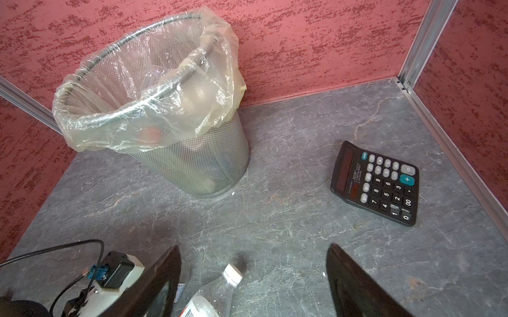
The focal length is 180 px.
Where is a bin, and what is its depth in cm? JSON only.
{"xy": [209, 165], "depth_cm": 34.0}
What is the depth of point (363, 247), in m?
0.310
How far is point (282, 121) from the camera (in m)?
0.513
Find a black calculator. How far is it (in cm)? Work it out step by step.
Location: (376, 184)
Edge pixels: (369, 210), (388, 156)
Size in the image = sqrt((388 - 369)^2 + (210 - 156)^2) = 57 px
Actual size: about 11.5 cm
Depth = focal length * actual size / size in the image = 180 * 11.5 / 57 = 36.3 cm
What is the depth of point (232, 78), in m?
0.236
